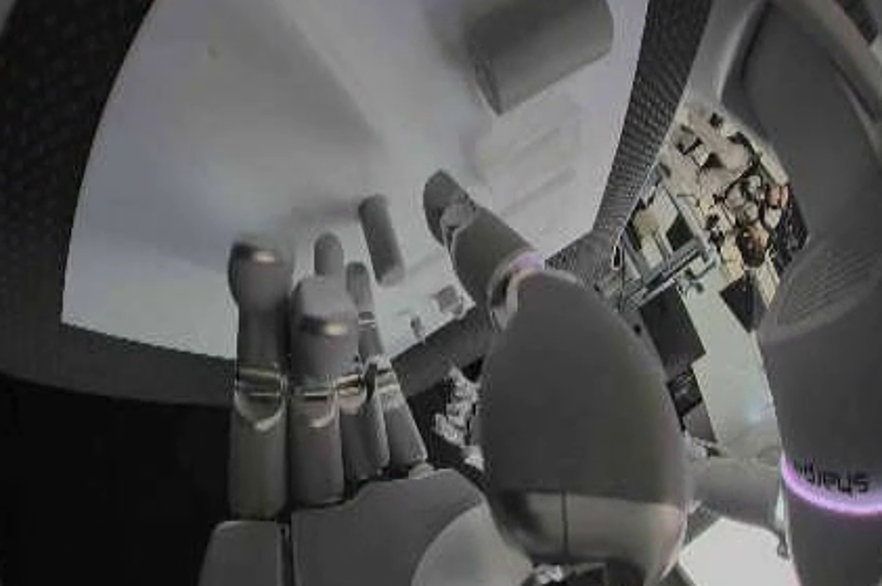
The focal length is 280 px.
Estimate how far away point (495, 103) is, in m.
0.106
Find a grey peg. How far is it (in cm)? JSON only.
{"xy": [382, 231], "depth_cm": 14.7}
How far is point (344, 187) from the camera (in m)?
0.146
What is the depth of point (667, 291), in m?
1.042
